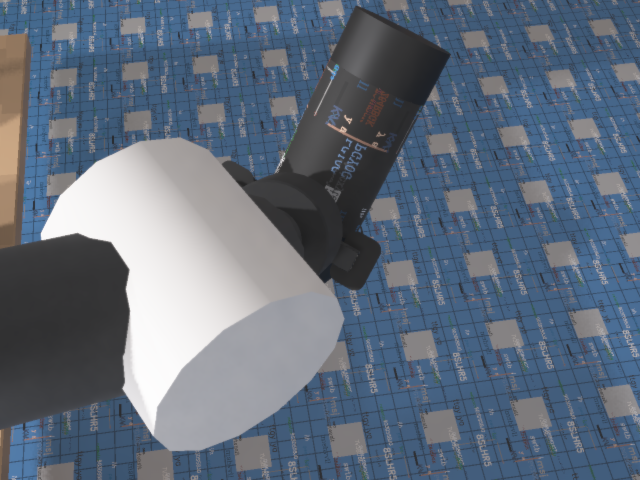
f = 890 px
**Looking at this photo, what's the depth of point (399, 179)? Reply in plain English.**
201 centimeters or so.

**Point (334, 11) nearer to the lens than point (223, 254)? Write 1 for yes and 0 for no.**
0

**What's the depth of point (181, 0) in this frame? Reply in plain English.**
Somewhere near 239 centimeters.

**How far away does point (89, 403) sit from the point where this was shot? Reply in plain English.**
The camera is 42 centimeters from point (89, 403).

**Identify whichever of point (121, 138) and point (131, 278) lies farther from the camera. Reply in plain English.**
Point (121, 138) is deeper.

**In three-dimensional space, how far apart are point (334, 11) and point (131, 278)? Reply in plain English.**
That's roughly 207 centimeters.

